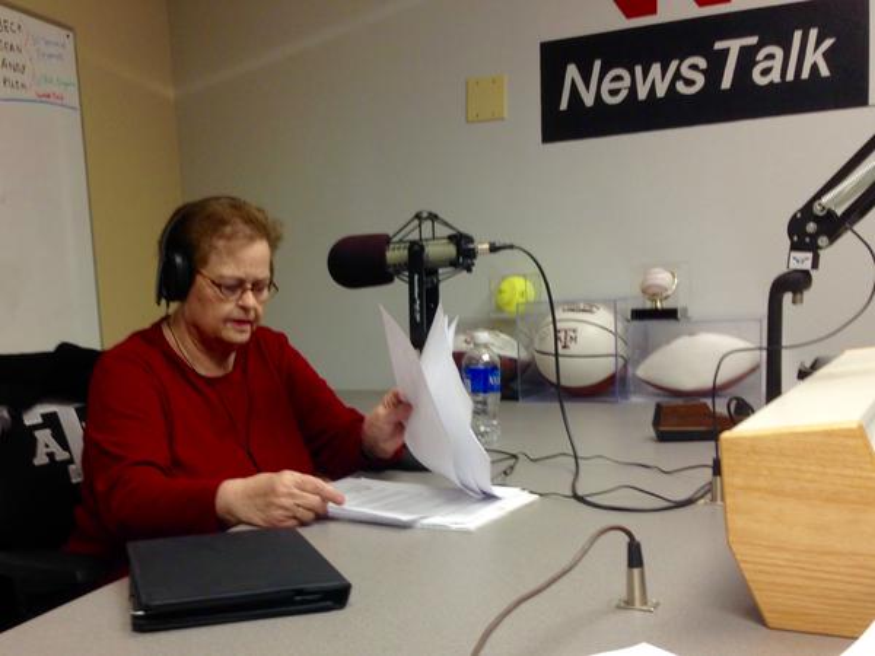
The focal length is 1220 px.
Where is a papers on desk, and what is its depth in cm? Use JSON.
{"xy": [423, 505], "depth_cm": 171.3}
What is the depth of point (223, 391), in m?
2.020
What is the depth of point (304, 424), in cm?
215.4
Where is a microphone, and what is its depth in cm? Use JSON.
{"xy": [395, 257], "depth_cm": 195.0}
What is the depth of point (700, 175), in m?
2.660
